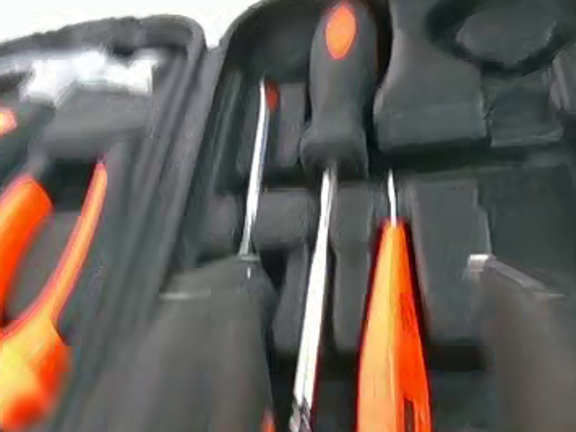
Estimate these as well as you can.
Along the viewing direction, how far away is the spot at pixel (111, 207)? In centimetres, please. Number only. 19.6
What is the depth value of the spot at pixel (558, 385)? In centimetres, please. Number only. 7.4
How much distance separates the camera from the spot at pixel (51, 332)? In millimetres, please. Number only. 168
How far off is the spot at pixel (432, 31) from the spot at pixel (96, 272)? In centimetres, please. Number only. 14.0
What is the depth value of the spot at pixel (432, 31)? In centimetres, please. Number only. 22.8
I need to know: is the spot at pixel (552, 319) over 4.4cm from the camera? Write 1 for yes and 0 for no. 1
